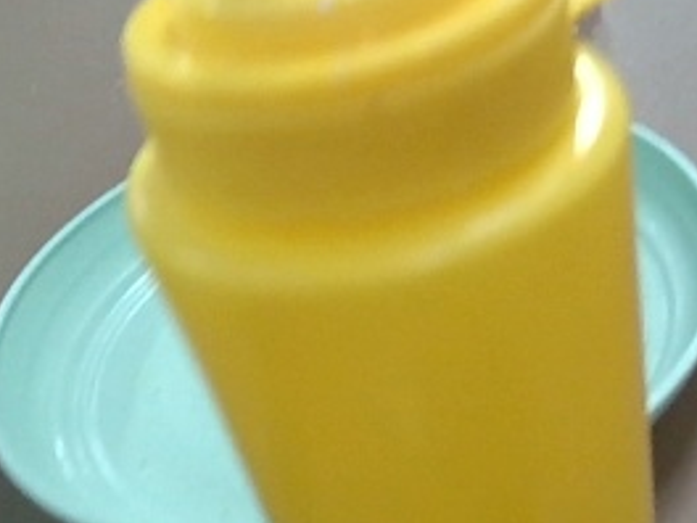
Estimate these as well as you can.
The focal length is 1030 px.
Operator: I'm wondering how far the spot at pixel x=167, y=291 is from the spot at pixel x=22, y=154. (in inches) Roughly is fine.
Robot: 15
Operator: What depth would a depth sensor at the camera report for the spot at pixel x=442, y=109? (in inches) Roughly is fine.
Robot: 3
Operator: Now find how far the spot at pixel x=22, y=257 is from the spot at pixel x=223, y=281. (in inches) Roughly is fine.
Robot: 12
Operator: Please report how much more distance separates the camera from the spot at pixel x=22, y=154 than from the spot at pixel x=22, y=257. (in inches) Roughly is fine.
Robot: 3
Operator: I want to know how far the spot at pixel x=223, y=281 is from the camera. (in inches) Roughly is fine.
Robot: 3
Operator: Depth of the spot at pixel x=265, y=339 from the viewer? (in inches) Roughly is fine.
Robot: 3
